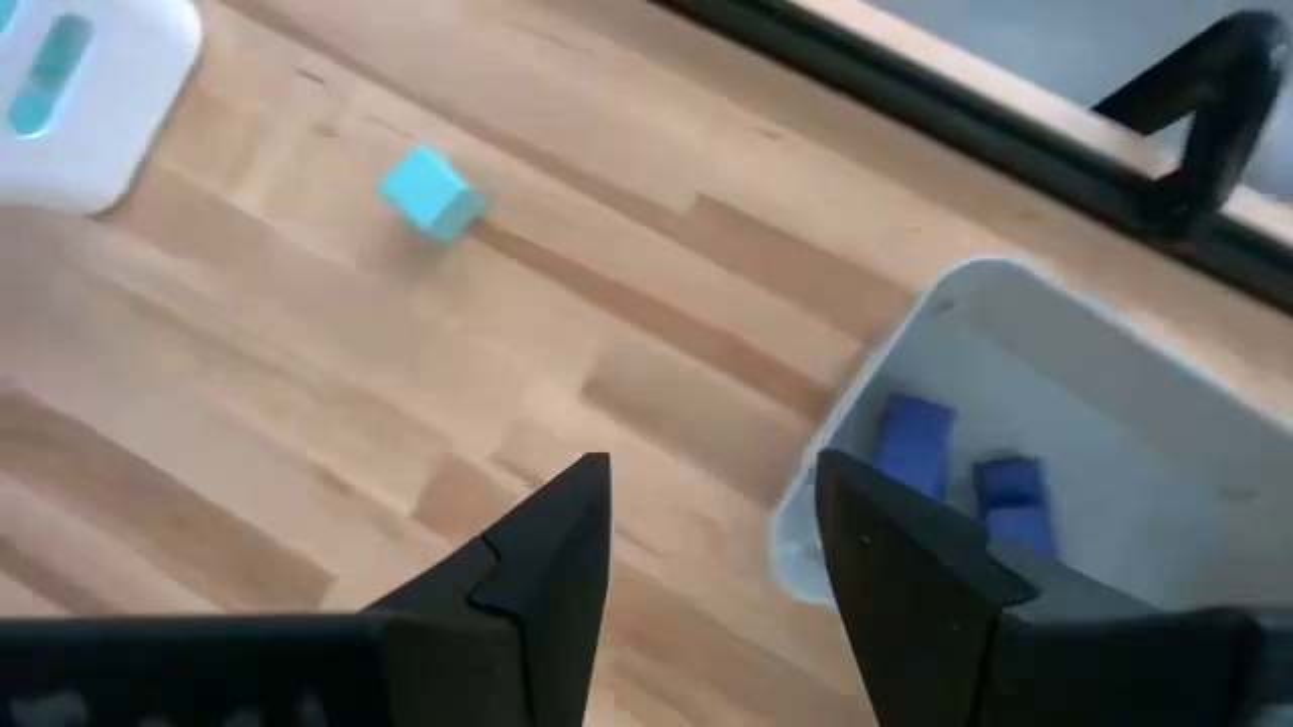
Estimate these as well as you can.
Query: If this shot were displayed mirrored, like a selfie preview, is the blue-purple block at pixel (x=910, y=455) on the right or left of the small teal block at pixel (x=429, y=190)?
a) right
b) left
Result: b
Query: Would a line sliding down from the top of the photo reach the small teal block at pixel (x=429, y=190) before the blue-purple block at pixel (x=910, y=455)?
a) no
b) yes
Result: b
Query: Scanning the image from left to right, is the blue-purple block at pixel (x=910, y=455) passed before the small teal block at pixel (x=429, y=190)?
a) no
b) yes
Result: a
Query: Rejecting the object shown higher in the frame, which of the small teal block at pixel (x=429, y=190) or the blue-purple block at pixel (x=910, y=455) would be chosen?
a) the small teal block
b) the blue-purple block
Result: b
